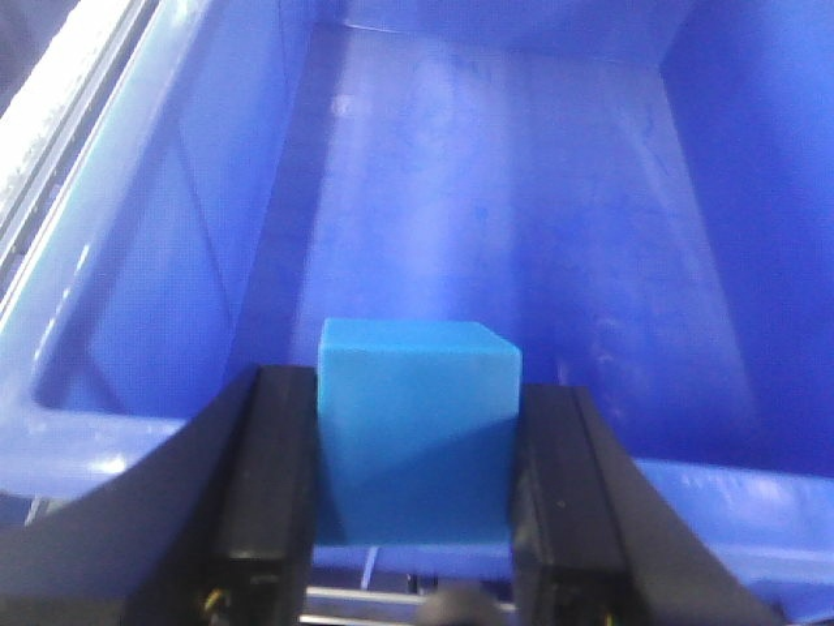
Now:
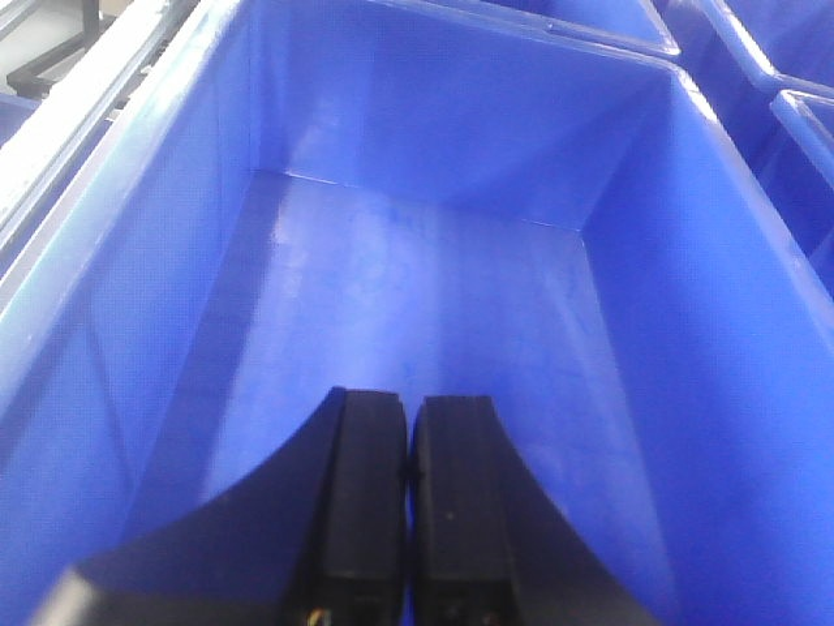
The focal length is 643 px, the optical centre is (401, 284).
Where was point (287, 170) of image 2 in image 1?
[346, 21]
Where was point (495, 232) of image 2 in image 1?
[566, 74]
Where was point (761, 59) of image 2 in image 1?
out of view
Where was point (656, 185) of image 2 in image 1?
[745, 1]
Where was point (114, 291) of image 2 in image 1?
[197, 118]
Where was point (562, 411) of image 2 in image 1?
[639, 246]
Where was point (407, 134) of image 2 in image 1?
out of view
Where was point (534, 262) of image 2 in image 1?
[609, 102]
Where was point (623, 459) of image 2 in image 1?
[702, 289]
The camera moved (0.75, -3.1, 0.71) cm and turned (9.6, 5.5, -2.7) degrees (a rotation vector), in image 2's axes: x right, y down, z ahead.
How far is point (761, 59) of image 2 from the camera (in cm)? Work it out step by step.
In image 1: out of view, so can't triangulate
Depth ~ 55.3 cm
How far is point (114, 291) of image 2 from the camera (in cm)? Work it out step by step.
In image 1: (197, 118)
Lens distortion: small
Corrected for the turn = (197, 118) rotated by (-9.6, -5.5, 2.7) degrees = (140, 215)
Parallax in y = 215 - 291 = -76 px
Pixels from centre = 215 - 284 = -69 px
Depth = (focal length * move down - pixels from centre * move ahead) / parallax = (643 * (-3.1) - (-69) * 0.71) / (-76) = (-1993.3 - (-48.99)) / (-76) = -1944.31 / (-76) = 25.6 cm
